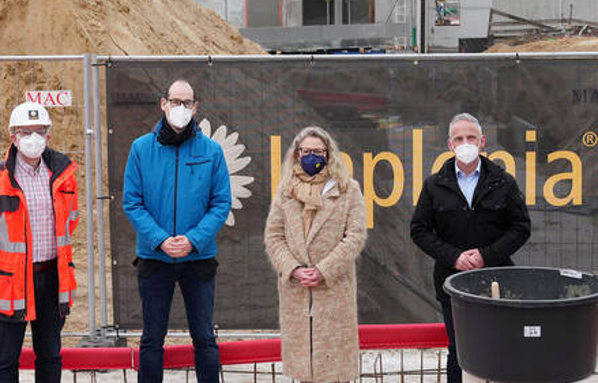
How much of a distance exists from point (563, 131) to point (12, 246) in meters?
4.06

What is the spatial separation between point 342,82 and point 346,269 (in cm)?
219

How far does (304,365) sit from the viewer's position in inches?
238

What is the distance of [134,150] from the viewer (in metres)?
6.31

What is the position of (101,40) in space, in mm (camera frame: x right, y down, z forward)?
(-2670, -2041, 14662)

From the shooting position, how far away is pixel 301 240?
20.0ft

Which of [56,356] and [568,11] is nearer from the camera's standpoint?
[56,356]

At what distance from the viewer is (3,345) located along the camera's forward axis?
19.7 ft

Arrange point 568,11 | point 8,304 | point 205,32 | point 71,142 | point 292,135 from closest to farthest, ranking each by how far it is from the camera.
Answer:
point 8,304 → point 292,135 → point 71,142 → point 205,32 → point 568,11

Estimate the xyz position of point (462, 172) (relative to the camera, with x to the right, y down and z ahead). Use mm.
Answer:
(944, -110, 6226)

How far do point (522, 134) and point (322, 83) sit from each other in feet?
4.92

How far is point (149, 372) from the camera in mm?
6334

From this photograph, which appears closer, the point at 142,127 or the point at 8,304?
the point at 8,304

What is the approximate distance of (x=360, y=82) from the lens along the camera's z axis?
7.90 metres

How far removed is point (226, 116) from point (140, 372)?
7.61ft

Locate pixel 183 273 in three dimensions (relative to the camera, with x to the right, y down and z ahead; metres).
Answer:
(-0.68, 0.48, 6.28)

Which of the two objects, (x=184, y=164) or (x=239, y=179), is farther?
(x=239, y=179)

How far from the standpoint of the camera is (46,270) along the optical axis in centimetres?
603

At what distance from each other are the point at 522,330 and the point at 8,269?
3056 mm

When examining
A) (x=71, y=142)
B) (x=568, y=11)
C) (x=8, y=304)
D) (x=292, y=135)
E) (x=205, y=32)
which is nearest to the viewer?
(x=8, y=304)

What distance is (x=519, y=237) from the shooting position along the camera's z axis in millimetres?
6134

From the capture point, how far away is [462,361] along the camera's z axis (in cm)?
430

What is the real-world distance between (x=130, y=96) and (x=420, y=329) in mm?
2809
